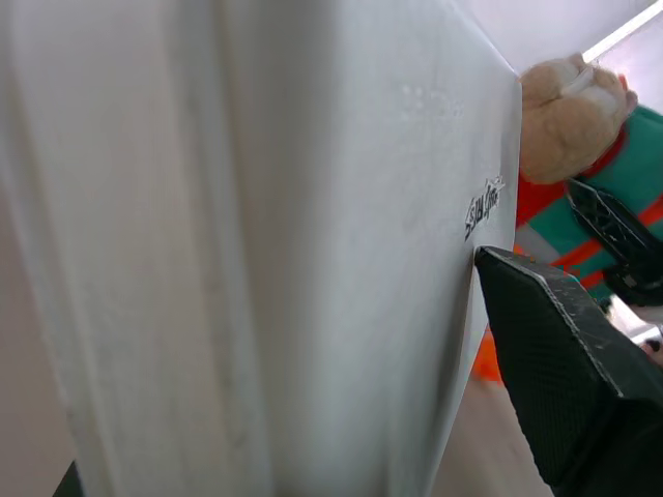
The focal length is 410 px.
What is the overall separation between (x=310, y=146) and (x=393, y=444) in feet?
0.167

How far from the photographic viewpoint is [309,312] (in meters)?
0.054

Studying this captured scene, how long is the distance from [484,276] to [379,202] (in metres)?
0.047

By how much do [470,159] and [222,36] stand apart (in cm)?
6.6

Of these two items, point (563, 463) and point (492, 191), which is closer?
point (563, 463)

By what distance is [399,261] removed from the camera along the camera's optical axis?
0.214ft

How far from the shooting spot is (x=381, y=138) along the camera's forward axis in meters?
0.061

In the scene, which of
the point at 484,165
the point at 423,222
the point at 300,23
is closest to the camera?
the point at 300,23

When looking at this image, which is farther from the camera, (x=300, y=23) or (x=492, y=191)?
(x=492, y=191)

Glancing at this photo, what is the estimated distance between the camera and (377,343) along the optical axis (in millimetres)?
63

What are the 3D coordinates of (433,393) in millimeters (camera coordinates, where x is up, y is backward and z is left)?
(-30, -84, -21)

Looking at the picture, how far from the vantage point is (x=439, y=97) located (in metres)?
0.073

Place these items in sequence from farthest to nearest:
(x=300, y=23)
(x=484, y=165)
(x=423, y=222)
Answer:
(x=484, y=165) → (x=423, y=222) → (x=300, y=23)

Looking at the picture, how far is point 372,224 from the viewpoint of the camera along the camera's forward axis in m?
0.060

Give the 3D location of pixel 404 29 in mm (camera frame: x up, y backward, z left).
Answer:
(34, -62, -11)

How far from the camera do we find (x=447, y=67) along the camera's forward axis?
75mm

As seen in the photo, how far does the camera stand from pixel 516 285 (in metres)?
0.081

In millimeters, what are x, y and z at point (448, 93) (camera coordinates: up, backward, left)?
(30, -77, -22)

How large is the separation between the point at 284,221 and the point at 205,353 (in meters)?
0.020

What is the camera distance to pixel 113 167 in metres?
0.051

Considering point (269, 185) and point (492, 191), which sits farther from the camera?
point (492, 191)

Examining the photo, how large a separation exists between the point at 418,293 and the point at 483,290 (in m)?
0.033

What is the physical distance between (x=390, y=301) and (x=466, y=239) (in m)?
0.040
